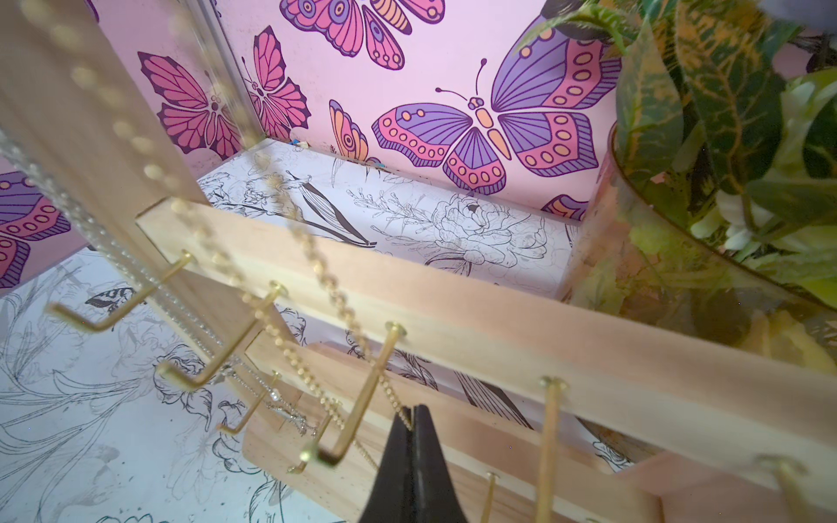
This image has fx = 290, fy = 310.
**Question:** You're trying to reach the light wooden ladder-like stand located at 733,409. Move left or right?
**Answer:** right

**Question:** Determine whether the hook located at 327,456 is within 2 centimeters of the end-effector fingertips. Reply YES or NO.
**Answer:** NO

